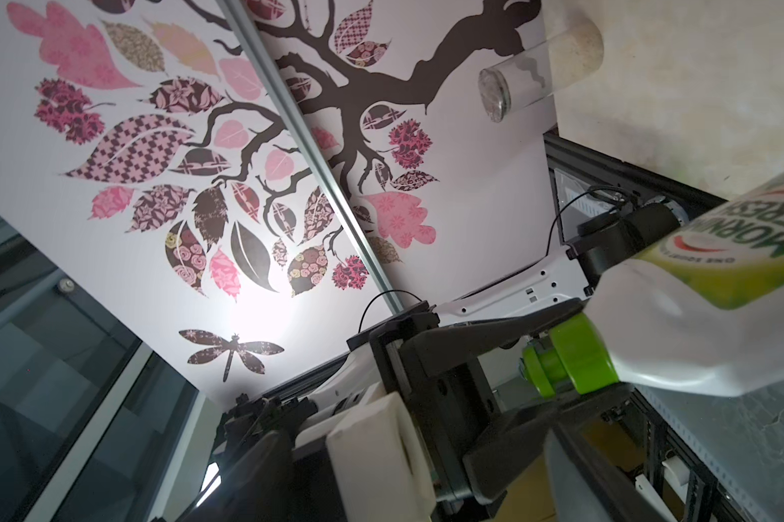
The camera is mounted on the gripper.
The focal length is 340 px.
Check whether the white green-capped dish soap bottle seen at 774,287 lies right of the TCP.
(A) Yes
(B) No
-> A
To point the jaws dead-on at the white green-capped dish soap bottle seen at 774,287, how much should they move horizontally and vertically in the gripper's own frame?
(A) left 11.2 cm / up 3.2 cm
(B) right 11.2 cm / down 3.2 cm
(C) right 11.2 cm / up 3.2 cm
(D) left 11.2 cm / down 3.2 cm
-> C
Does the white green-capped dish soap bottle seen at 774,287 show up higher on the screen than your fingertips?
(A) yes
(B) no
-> A
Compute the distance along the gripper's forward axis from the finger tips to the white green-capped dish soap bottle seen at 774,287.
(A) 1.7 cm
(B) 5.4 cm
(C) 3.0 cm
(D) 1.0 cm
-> C
